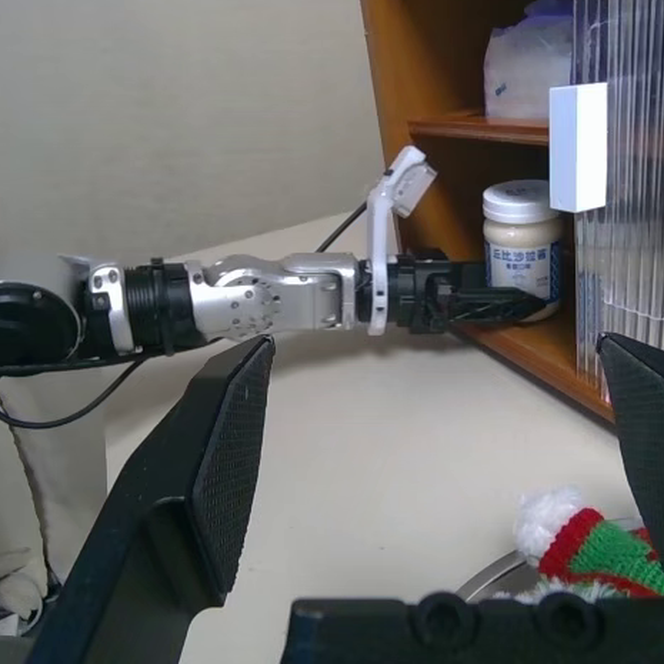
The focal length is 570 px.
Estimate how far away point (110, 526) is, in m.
0.064
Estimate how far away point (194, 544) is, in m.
0.070
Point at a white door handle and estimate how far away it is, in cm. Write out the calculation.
Position in the image: (580, 146)
Opposite edges: (578, 84), (578, 212)
Size in the image = 212 - 84 = 128 px
Real size: about 5.7 cm
Distance from the camera = focal length * real size / size in the image = 570 * 5.7 / 128 = 25.4 cm
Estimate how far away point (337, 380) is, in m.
0.428
